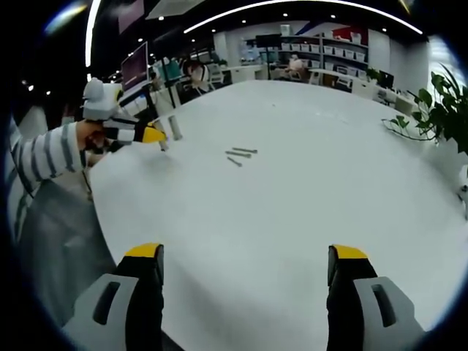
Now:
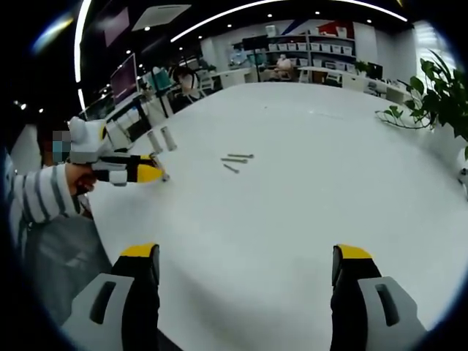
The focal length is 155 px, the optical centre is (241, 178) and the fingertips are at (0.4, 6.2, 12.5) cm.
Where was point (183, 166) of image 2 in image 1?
[187, 155]
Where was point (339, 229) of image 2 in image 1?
[337, 231]
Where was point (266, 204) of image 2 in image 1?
[266, 199]
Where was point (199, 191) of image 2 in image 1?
[201, 181]
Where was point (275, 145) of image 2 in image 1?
[280, 143]
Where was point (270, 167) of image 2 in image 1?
[273, 163]
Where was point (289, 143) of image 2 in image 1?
[293, 142]
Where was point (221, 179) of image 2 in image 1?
[224, 172]
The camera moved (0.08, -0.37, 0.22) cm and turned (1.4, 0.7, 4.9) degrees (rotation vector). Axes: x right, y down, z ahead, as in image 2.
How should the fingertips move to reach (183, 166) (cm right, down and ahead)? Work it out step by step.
Same point in image 1: (187, 155)
Lens distortion: small
Corrected for the turn = (187, 155) rotated by (-1.4, -0.7, -4.9) degrees = (183, 164)
Parallax in y = 164 - 166 = -2 px, too small to triangulate
Depth ≈ 31.1 cm
Right of the camera ≈ -12.3 cm
Down from the camera ≈ -2.6 cm
From the fingertips = (right, down, depth) - fingertips = (-12.3, -2.6, 31.1) - (0.4, 6.2, 12.5) = (-12.7, -8.8, 18.6) cm
Between the fingers? no
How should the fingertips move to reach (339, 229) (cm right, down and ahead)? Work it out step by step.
Same point in image 1: (337, 231)
Lens distortion: too large to triangulate
Depth ≈ 15.3 cm
Right of the camera ≈ 11.8 cm
Down from the camera ≈ 6.1 cm
From the fingertips = (right, down, depth) - fingertips = (11.8, 6.1, 15.3) - (0.4, 6.2, 12.5) = (11.4, -0.1, 2.8) cm
Between the fingers? no
